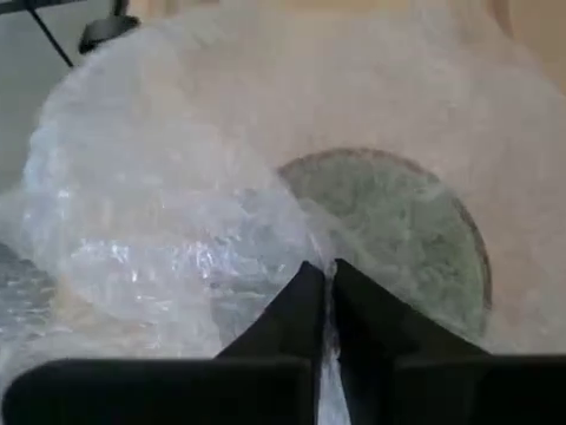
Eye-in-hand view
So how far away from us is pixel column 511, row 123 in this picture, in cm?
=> 21.8cm.
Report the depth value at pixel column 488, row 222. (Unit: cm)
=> 20.1cm.
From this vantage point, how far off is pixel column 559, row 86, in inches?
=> 8.7in.
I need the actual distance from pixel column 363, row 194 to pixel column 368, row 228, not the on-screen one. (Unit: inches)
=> 0.5in.
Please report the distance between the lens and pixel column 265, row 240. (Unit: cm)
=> 12.9cm.
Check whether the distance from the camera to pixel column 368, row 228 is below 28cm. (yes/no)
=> Yes.
